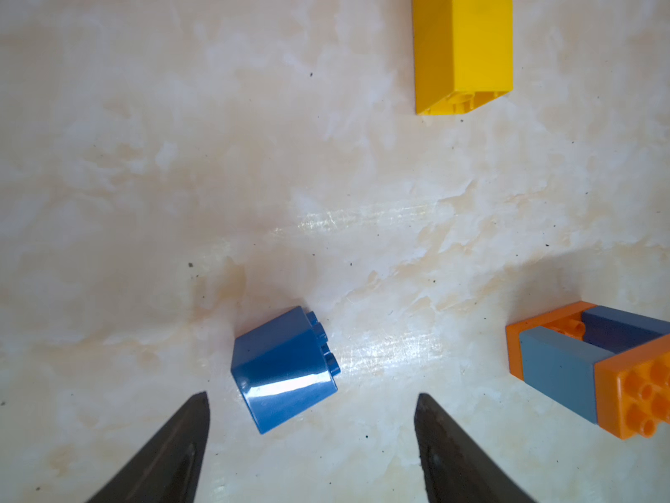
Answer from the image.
Operator: What distance is the table at (90,174) from the camera at? (in mm)
Robot: 119 mm
Operator: Is it the point at (175,451) or the blue brick at (282,370) that's closer to the camera?
Robot: The point at (175,451)
Operator: The point at (376,59) vs the point at (611,30), which is nearer the lens?
Robot: The point at (376,59)
Operator: Please report the distance between the lens and the point at (81,21). (in mm)
Robot: 113 mm
Operator: Depth to the point at (253,374), please. (in mm)
Robot: 117 mm
Operator: camera to the point at (550,449) distance pls
(in mm)
Robot: 216 mm
Operator: What depth would a depth sensor at the camera report for the point at (27,173)? (in mm)
Robot: 112 mm
Operator: Estimate the distance that separates the point at (550,449) and the table at (90,174). (in mm)
Robot: 326 mm
